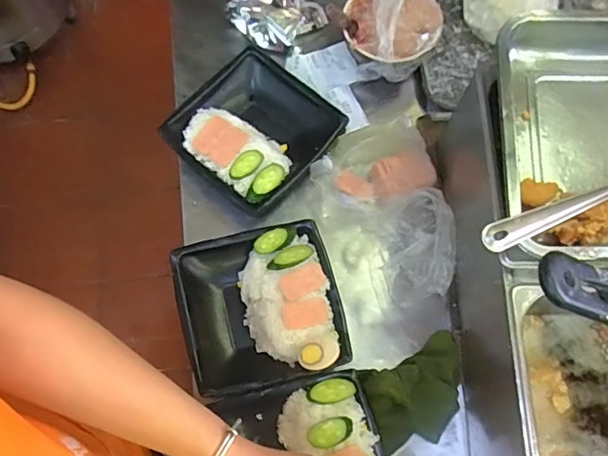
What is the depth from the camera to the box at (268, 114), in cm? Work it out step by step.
Edge pixels: (200, 87), (305, 178)
Physical span across the line of sight: about 21.3 cm
Apparent span = sqrt((305 - 200)^2 + (178 - 87)^2) = 139 px
Focal length: about 500 px
Depth = focal length * physical span / apparent span = 500 * 21.3 / 139 = 76.6 cm
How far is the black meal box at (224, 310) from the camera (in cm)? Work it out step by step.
Edge pixels: (181, 328), (339, 293)
Physical span across the line of sight: about 22.4 cm
Apparent span = sqrt((339 - 181)^2 + (328 - 293)^2) = 162 px
Depth = focal length * physical span / apparent span = 500 * 22.4 / 162 = 69.1 cm
